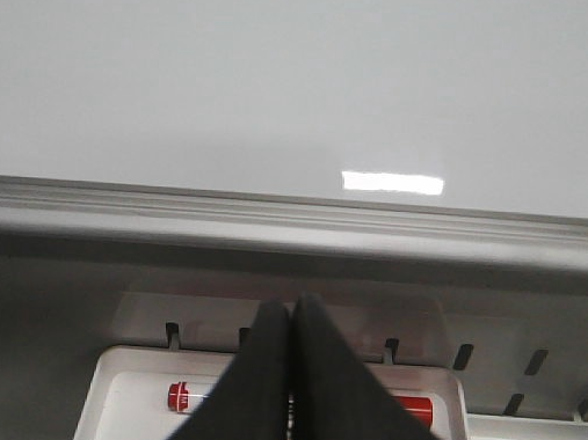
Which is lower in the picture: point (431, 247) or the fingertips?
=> the fingertips
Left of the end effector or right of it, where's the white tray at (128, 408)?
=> left
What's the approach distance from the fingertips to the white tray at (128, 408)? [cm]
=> 14.8
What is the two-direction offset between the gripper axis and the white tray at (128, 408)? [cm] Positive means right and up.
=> (-8.7, -14.8)
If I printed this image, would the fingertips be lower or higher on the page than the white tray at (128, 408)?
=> higher
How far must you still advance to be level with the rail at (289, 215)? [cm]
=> 9.0
